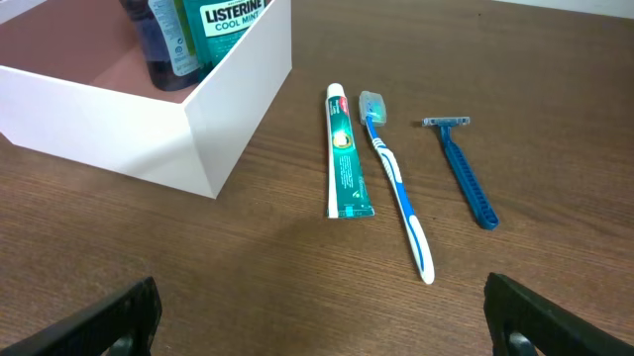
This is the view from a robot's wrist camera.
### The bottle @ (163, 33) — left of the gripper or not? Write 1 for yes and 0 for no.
1

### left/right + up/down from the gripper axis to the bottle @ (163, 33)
left: 13.2 cm / up: 7.0 cm

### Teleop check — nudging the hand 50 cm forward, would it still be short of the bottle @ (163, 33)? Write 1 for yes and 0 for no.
0

